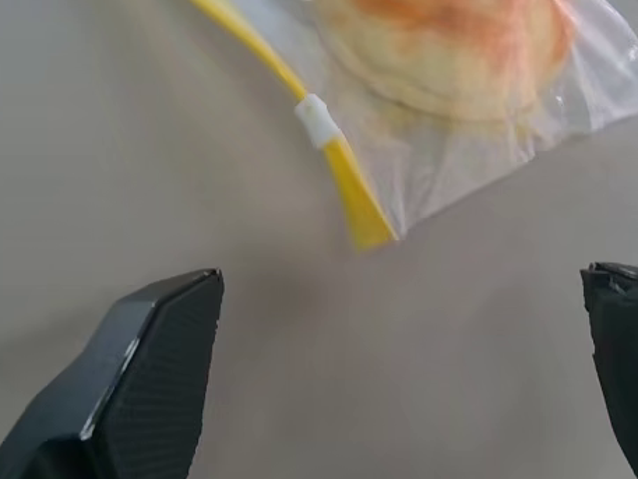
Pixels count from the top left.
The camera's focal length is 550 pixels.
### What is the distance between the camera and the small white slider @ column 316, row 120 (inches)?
Approximately 5.1 inches.

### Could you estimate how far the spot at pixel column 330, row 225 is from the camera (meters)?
Looks like 0.140 meters.

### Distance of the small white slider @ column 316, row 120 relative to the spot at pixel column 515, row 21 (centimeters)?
Just about 7.5 centimeters.

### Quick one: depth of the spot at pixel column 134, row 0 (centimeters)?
It's 16.4 centimeters away.

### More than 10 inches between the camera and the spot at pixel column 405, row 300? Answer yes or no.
no

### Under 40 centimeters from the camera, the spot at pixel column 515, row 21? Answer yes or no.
yes

